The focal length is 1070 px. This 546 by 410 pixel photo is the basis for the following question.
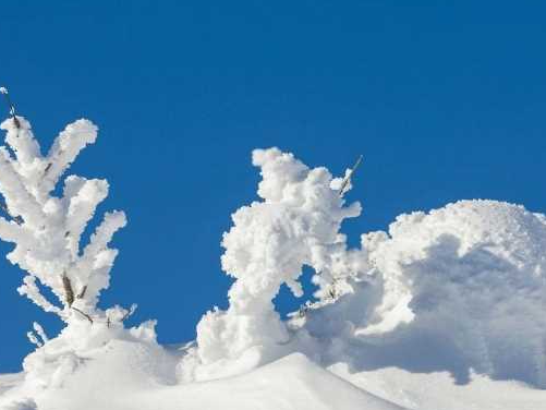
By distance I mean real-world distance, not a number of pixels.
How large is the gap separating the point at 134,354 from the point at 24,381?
1.49m

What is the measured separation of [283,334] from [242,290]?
762 mm

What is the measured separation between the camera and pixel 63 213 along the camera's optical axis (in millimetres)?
12485

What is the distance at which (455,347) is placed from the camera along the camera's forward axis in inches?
466

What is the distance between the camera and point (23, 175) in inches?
492

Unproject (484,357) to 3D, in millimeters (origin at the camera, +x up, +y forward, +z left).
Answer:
(-1665, 11739, -2317)

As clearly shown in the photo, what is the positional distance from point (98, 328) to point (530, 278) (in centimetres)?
492

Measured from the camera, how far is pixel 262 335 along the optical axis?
11.8m

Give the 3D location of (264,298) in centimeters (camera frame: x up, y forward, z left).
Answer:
(-101, 1171, 9)

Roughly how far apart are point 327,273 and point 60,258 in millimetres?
3109

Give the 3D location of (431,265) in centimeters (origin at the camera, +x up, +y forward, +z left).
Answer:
(-68, 1208, -179)

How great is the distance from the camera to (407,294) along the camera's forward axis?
12.2 metres

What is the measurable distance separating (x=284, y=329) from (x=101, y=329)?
2114mm

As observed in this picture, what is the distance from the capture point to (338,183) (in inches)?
501

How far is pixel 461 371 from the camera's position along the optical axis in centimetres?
1154

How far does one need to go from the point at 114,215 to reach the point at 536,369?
17.0 ft

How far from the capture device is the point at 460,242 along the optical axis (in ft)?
39.8

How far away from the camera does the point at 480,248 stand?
1203cm
